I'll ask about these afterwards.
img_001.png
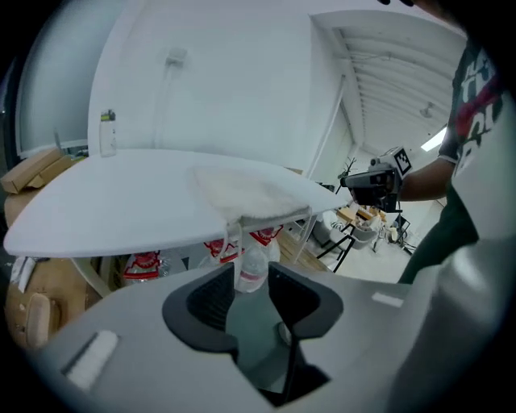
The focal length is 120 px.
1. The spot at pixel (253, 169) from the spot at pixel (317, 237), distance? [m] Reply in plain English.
Straight-line distance, the spot at pixel (253, 169) to the spot at pixel (317, 237): 2.055 metres.
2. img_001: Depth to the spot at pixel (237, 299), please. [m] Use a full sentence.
The distance between the lens and the spot at pixel (237, 299) is 0.688 metres.
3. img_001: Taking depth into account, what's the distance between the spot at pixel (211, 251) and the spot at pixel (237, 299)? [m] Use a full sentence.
The actual distance between the spot at pixel (211, 251) and the spot at pixel (237, 299) is close to 0.522 metres.
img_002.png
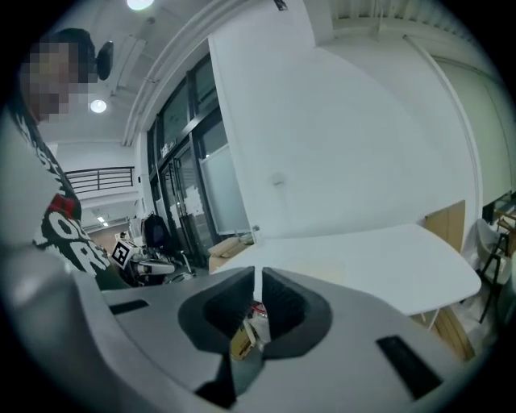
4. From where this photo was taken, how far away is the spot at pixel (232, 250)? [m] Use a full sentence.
The spot at pixel (232, 250) lies at roughly 1.048 metres from the camera.
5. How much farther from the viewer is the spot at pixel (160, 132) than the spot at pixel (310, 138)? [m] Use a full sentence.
Subtracting the depth of the spot at pixel (310, 138) from that of the spot at pixel (160, 132) gives 1.949 metres.
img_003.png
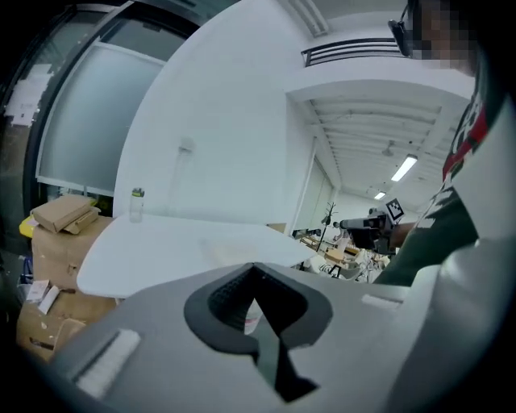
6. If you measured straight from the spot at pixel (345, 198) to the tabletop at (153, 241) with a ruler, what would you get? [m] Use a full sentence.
The actual distance between the spot at pixel (345, 198) and the tabletop at (153, 241) is close to 6.560 metres.
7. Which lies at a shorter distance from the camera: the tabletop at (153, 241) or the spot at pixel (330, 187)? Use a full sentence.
Checking the tabletop at (153, 241) against the spot at pixel (330, 187), the one with less depth is the tabletop at (153, 241).
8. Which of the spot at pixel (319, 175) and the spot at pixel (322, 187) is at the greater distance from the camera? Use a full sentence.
From the camera's viewpoint, the farther of the spot at pixel (319, 175) and the spot at pixel (322, 187) is the spot at pixel (322, 187).
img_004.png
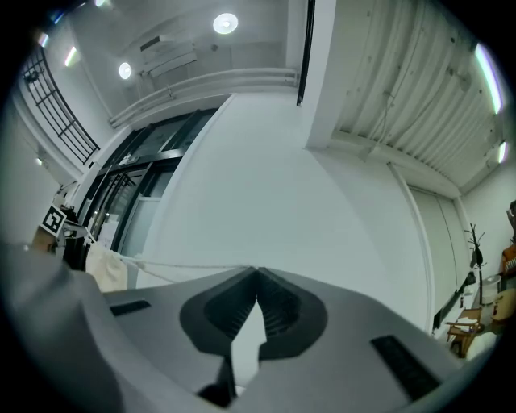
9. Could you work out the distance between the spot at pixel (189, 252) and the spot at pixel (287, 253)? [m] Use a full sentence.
The 3D distance between the spot at pixel (189, 252) and the spot at pixel (287, 253) comes to 0.573 metres.
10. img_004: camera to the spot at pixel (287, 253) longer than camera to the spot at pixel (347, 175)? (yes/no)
No
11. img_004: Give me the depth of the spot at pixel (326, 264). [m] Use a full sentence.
As far as I can tell, the spot at pixel (326, 264) is 0.599 metres from the camera.
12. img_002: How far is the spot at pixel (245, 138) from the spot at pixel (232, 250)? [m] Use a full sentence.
The segment joining the spot at pixel (245, 138) and the spot at pixel (232, 250) has a length of 1.032 metres.
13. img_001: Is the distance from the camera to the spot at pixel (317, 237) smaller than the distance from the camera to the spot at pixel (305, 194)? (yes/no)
No
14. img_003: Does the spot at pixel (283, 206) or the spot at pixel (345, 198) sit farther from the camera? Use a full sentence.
Looking at the spot at pixel (283, 206) and the spot at pixel (345, 198), the one further back is the spot at pixel (345, 198).
